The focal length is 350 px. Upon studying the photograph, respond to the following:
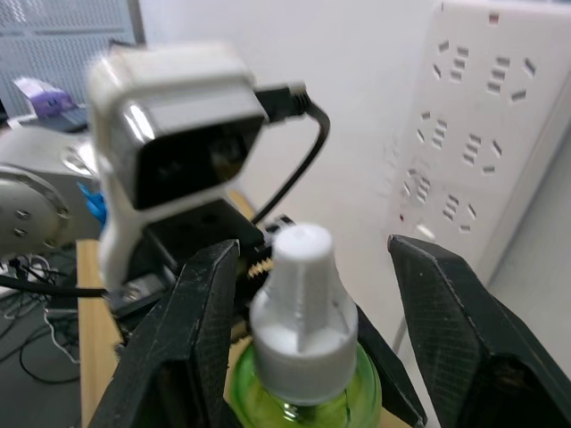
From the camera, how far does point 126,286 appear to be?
5.05 inches

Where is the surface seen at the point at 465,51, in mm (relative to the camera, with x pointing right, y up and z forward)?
(103, 93, 196)

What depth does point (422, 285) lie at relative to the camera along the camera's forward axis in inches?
3.19

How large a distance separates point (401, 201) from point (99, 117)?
23.4cm

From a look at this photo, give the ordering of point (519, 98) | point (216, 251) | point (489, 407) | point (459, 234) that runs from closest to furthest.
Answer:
point (489, 407) < point (216, 251) < point (519, 98) < point (459, 234)

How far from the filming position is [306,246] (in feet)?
0.288

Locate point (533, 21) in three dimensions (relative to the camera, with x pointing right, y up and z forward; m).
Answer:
(0.119, 0.092, 0.164)

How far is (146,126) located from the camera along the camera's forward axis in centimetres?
8.8

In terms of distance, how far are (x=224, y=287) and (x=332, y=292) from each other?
0.029 metres

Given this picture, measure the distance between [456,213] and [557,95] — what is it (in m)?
0.091

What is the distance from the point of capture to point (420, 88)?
23.1 cm

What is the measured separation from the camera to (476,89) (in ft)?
0.645

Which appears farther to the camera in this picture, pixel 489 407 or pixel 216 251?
pixel 216 251

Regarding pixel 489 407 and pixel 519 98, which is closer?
pixel 489 407

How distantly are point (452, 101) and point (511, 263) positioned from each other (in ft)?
0.356

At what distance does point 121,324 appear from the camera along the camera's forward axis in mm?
117

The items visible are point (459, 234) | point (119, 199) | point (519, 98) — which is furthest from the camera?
point (459, 234)

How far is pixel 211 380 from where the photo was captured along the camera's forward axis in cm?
6.7

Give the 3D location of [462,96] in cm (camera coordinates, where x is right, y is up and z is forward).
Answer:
(10.6, 6.9, 20.5)

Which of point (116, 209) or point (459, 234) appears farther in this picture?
point (459, 234)

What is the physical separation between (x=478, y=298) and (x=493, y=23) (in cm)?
17.6

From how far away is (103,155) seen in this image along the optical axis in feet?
0.362

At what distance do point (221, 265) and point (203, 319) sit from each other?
0.70 inches
